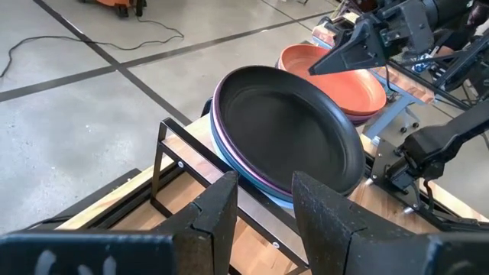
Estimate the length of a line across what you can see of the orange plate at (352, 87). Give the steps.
Real size: about 20.0 cm
Edge pixels: (289, 46), (380, 108)
Apparent size = sqrt((380 - 289)^2 + (108 - 46)^2) = 110 px
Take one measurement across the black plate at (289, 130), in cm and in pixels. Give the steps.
Real size: about 19.1 cm
Edge pixels: (224, 78), (355, 187)
Apparent size = sqrt((355 - 224)^2 + (187 - 78)^2) = 170 px
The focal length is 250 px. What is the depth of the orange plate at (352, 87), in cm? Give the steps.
Distance from the camera = focal length * real size / apparent size = 250 * 20.0 / 110 = 45.5 cm
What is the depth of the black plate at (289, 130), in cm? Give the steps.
Distance from the camera = focal length * real size / apparent size = 250 * 19.1 / 170 = 28.1 cm
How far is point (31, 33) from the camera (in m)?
1.840
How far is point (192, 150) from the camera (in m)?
0.277
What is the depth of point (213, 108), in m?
0.252
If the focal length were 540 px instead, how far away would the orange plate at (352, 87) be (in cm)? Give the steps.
Distance from the camera = focal length * real size / apparent size = 540 * 20.0 / 110 = 98.2 cm
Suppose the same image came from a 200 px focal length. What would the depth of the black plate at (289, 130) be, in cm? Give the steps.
Distance from the camera = focal length * real size / apparent size = 200 * 19.1 / 170 = 22.5 cm
